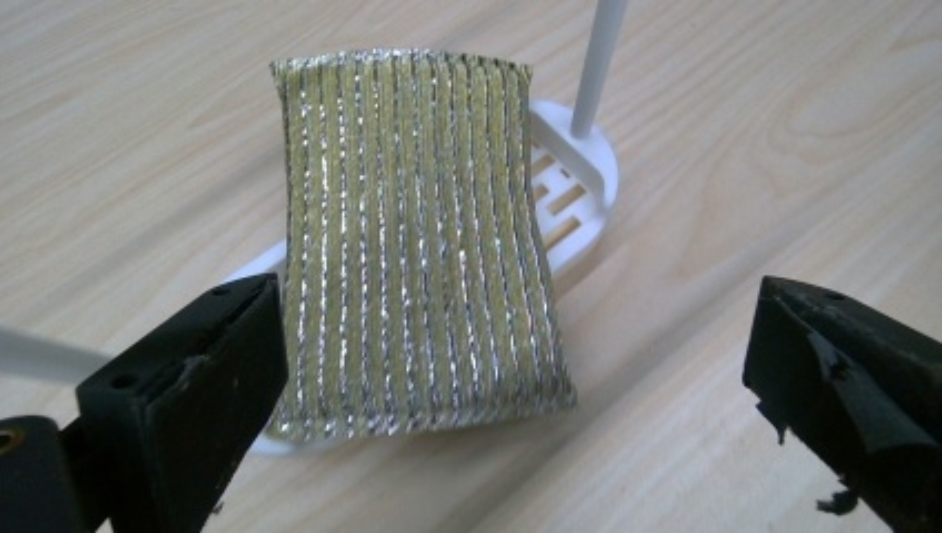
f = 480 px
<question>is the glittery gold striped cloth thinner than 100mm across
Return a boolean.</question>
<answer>True</answer>
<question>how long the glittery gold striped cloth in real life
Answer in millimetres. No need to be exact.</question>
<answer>124mm.</answer>
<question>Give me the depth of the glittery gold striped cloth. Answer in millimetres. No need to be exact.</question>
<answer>146mm.</answer>
